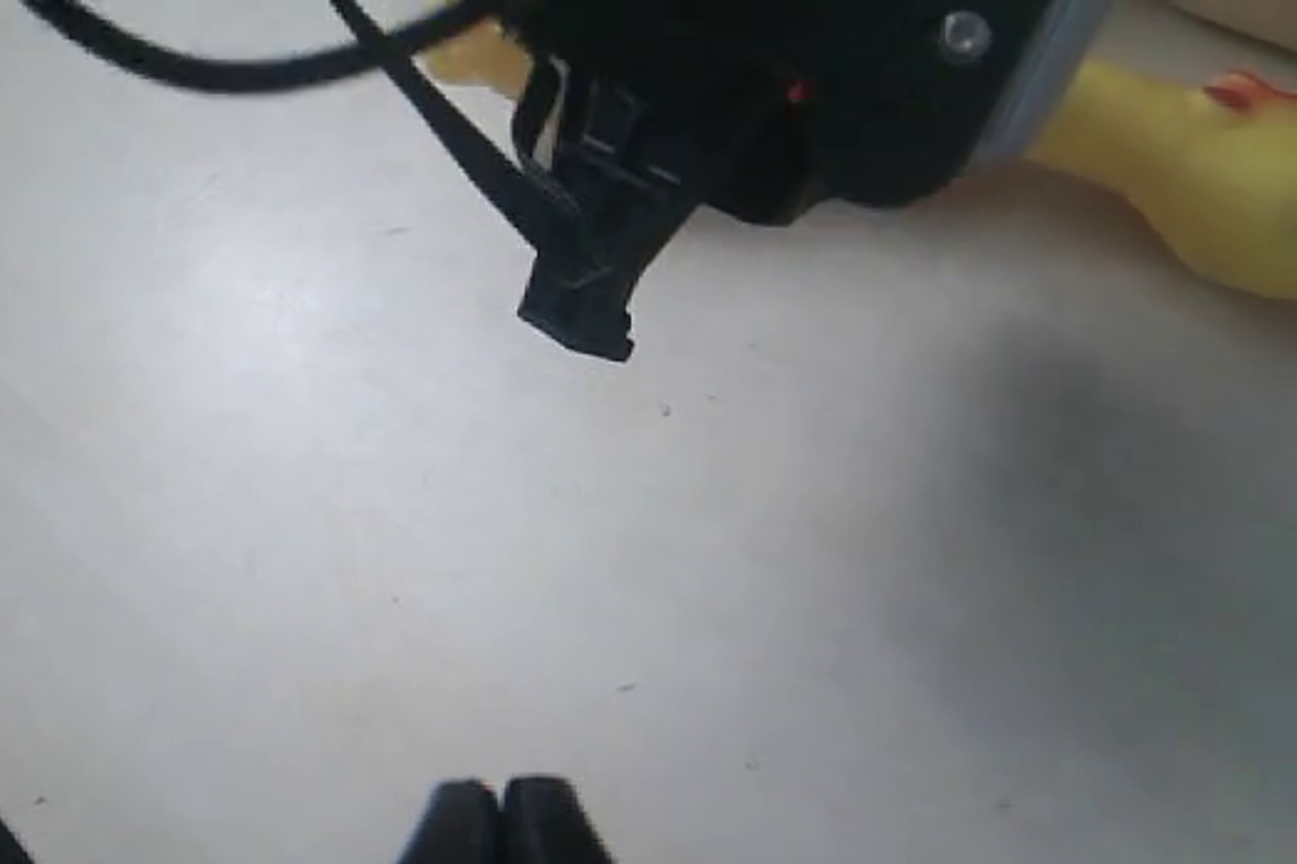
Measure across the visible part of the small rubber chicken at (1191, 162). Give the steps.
Real span: about 4.2 cm
Edges: (1159, 234), (1232, 72)
Span in pixels = sqrt((1232 - 1159)^2 + (234 - 72)^2) = 178 px
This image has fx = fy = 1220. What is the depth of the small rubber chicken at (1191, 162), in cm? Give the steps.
Distance = focal length * real span / span in pixels = 1220 * 4.2 / 178 = 28.8 cm
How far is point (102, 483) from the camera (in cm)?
42.7
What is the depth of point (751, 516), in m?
0.345
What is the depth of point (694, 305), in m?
0.371
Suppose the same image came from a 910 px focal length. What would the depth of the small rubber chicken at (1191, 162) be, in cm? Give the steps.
Distance = focal length * real span / span in pixels = 910 * 4.2 / 178 = 21.5 cm
